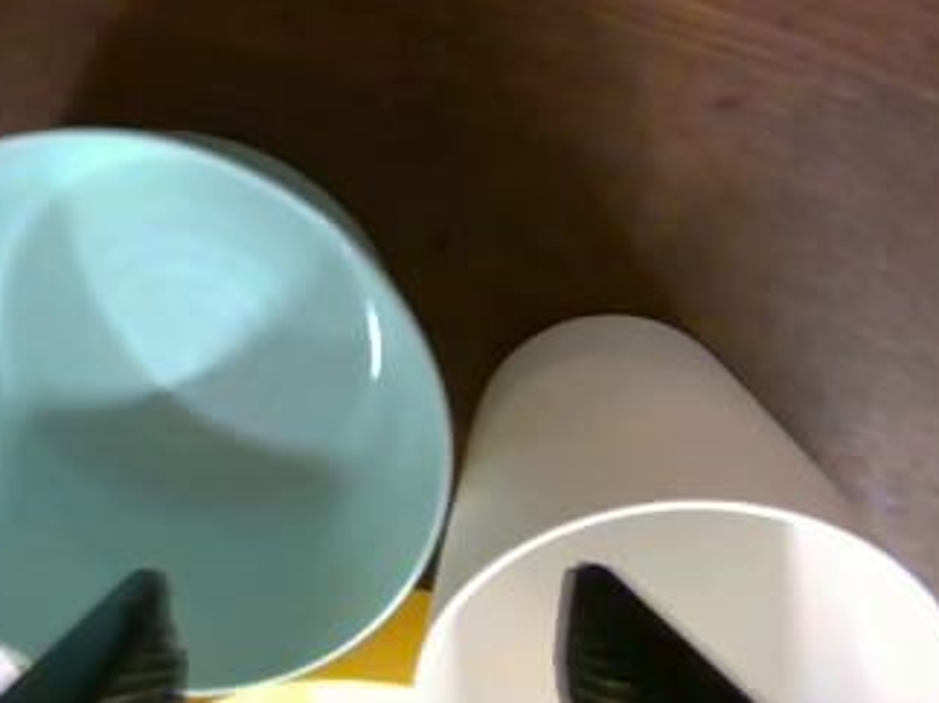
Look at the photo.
if the hand moves 2.4 in straight ahead, does it still fall short of the blue-green cup at (126, 393)
Write 1 for yes and 0 for no. 1
Looking at the image, how far left or right of the fingertips is the blue-green cup at (126, 393)? 2.3 in left
